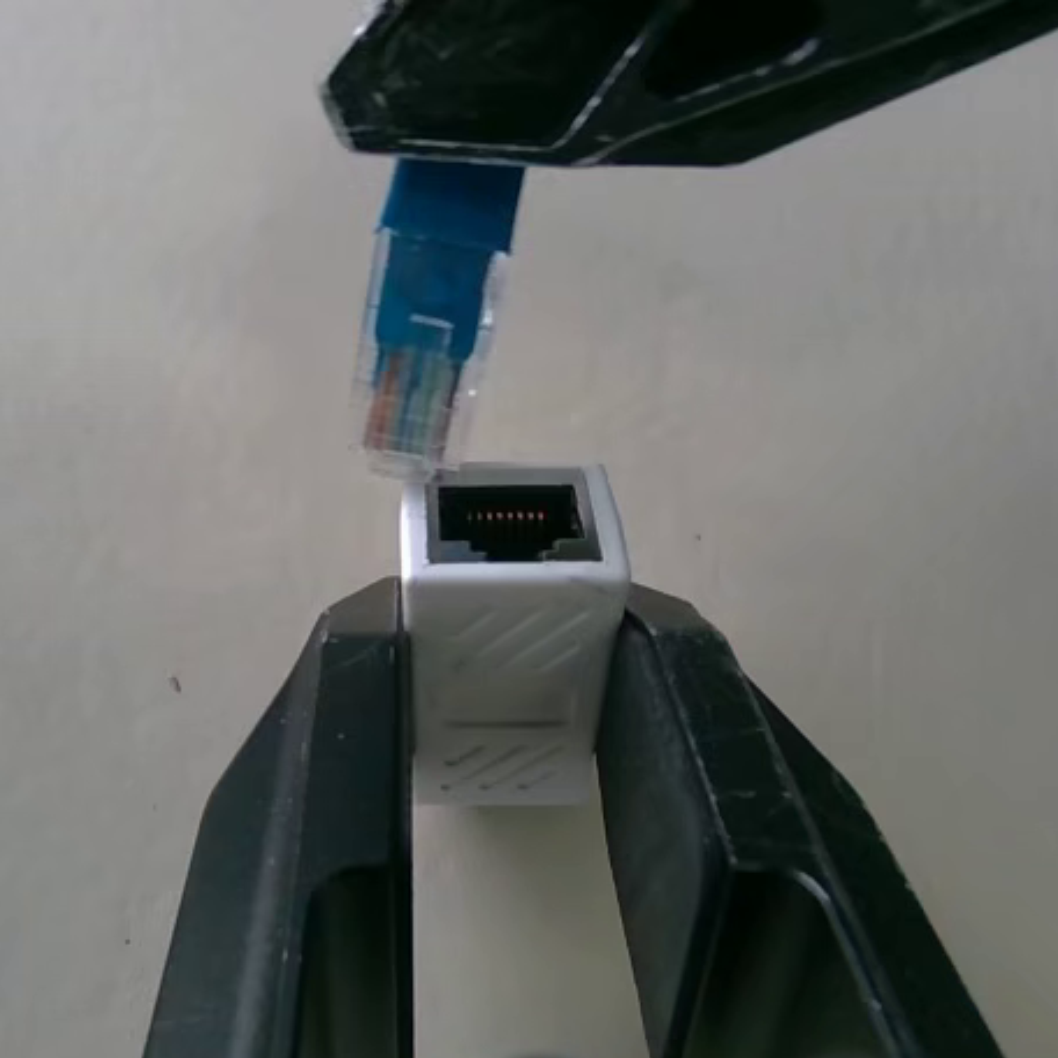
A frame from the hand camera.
> Does the white coupler have a width larger than 4 centimeters?
[a] Yes
[b] No
b
> How far away from the viewer does the white coupler sit?
[a] 22 centimeters
[b] 14 centimeters
[c] 9 centimeters
c
> I'd like the real length of the white coupler, please.
[a] 4 centimeters
[b] 7 centimeters
a
